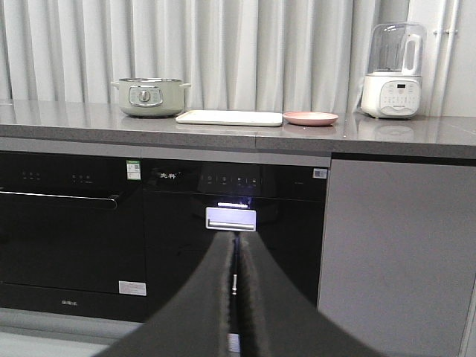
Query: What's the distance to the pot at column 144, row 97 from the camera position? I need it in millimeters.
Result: The depth is 1330 millimeters.
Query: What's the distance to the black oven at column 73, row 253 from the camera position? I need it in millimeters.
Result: The depth is 1313 millimeters.
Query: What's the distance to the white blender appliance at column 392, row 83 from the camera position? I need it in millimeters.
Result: The depth is 1412 millimeters.
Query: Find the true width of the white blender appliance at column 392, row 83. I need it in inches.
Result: Somewhere near 8.4 inches.
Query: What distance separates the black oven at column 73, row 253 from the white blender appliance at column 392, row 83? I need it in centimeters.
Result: Roughly 132.8 centimeters.
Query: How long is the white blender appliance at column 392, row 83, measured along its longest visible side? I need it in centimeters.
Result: Approximately 36.0 centimeters.
